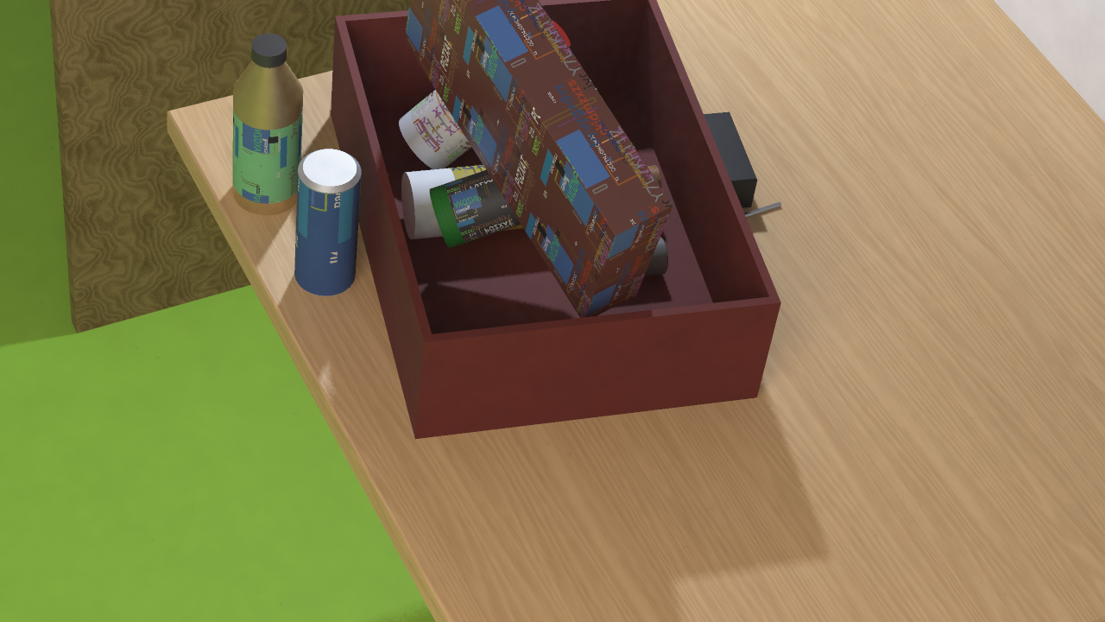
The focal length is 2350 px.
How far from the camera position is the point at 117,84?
2569 mm

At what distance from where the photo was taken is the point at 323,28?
2.65 m

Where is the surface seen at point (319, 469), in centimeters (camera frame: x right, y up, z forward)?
(-26.9, -18.3, 271.8)

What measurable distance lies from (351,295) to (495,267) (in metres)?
0.13

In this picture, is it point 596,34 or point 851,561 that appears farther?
point 596,34

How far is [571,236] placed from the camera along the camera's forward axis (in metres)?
1.89

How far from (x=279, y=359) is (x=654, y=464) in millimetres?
961

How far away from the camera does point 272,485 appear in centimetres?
269.5

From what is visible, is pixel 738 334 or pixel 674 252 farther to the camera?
pixel 674 252

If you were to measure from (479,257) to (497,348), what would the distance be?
0.22m

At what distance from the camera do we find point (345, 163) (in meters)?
1.97

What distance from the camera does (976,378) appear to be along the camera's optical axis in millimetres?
2065

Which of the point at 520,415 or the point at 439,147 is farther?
the point at 439,147

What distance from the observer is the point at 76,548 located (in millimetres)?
2608

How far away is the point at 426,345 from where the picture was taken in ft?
6.13

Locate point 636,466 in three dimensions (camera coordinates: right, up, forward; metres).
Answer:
(0.070, -0.130, 1.957)

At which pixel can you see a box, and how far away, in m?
[545,142], 1.835 m

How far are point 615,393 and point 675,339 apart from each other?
2.95 inches
